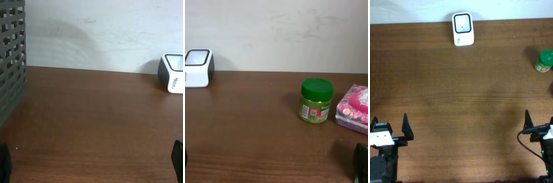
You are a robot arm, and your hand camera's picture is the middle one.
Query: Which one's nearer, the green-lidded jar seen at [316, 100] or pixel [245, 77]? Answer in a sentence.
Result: From the camera's viewpoint, the closer of the green-lidded jar seen at [316, 100] and pixel [245, 77] is the green-lidded jar seen at [316, 100].
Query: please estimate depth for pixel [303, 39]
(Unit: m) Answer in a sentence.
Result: The camera sees pixel [303, 39] at a depth of 0.577 metres.
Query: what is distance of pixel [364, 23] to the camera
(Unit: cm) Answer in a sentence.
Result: The estimated depth of pixel [364, 23] from the camera is 55.0 centimetres.
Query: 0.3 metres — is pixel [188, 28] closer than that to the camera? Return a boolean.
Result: False
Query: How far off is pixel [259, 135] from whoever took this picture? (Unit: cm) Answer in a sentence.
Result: In camera coordinates, pixel [259, 135] has a depth of 33.5 centimetres.
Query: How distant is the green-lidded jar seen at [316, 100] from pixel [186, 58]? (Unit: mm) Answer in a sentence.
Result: The actual distance between pixel [186, 58] and the green-lidded jar seen at [316, 100] is close to 430 millimetres.
